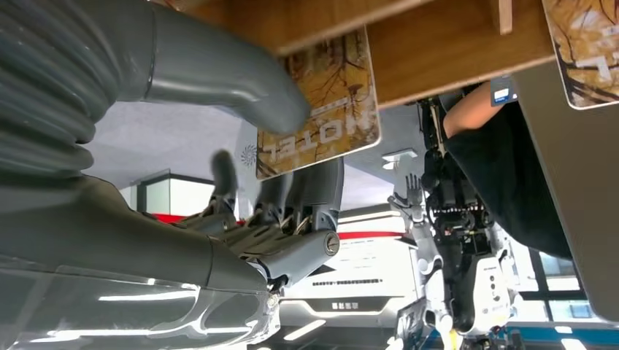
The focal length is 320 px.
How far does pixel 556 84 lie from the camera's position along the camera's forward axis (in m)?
0.190

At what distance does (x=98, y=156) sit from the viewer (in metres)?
2.689
